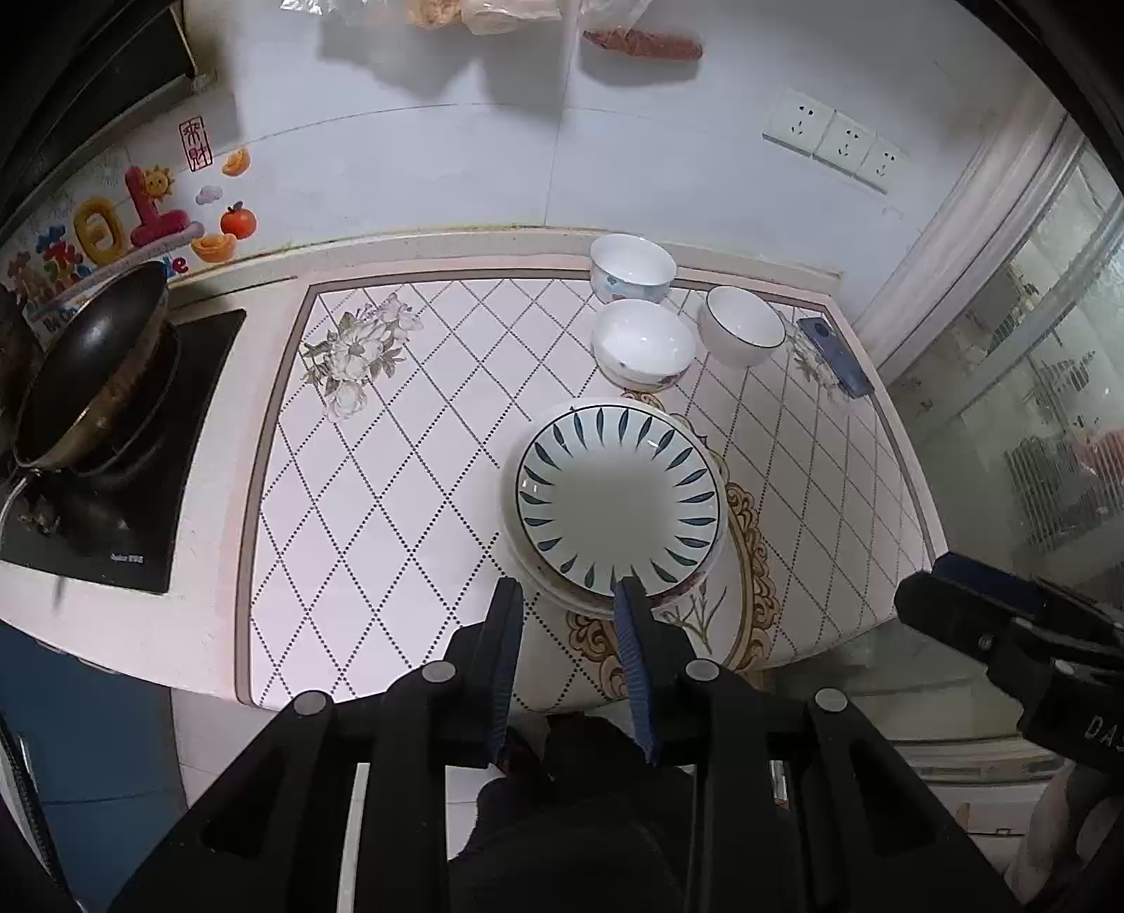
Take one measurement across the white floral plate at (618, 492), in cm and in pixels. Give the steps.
True size ≈ 19.0 cm
Opposite edges: (531, 438), (705, 571)
Apparent size = √((705 - 531)² + (571 - 438)²) = 219 px
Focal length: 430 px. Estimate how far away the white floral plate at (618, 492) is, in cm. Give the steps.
Distance from the camera = focal length · true size / apparent size = 430 · 19.0 / 219 = 37.3 cm
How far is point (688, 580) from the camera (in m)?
0.345
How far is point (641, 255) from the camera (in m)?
0.504
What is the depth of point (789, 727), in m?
0.063
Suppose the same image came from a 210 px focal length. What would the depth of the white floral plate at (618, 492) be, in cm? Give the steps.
Distance from the camera = focal length · true size / apparent size = 210 · 19.0 / 219 = 18.2 cm
